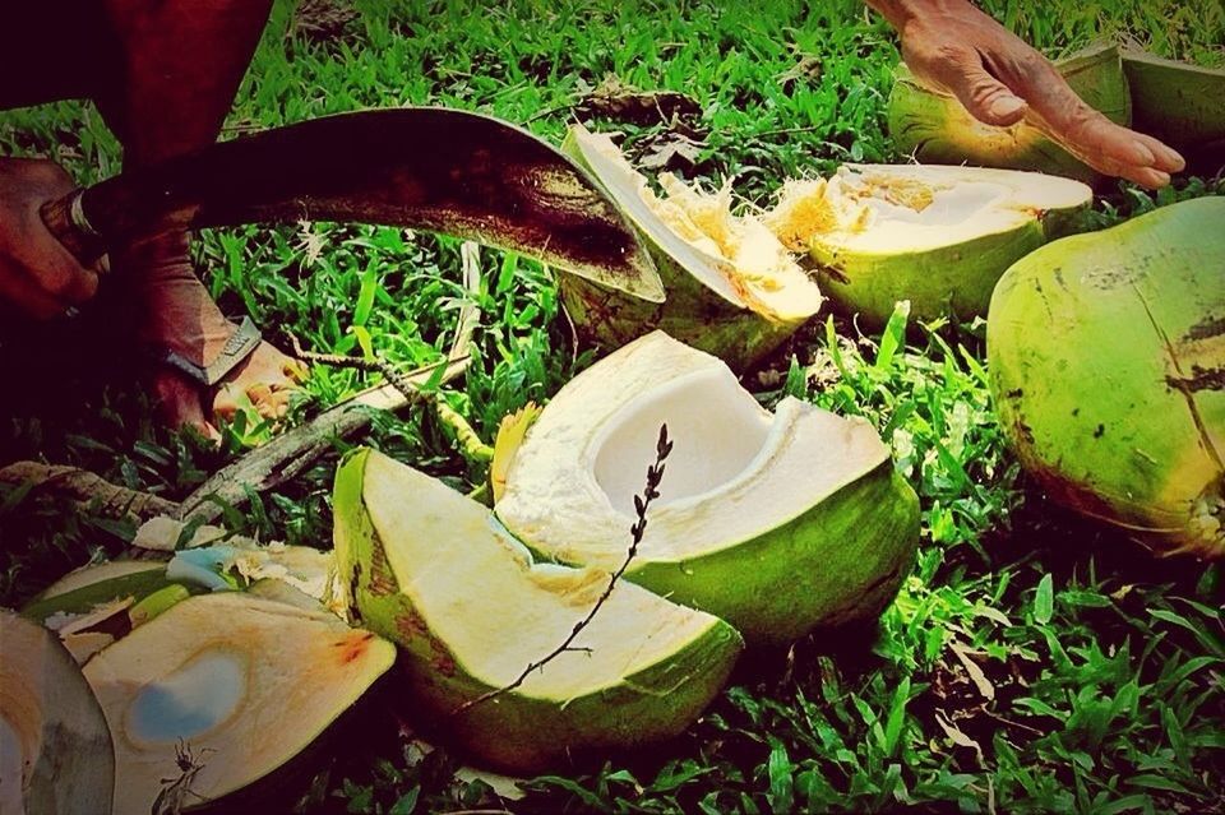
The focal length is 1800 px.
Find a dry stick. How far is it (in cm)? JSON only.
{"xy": [333, 418], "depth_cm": 113.3}
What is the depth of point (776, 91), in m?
1.273
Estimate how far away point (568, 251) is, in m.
0.965
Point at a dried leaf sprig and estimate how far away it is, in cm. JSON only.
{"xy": [613, 579], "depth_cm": 93.7}
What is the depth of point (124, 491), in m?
1.111
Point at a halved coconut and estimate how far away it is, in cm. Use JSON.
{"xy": [717, 492], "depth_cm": 99.5}
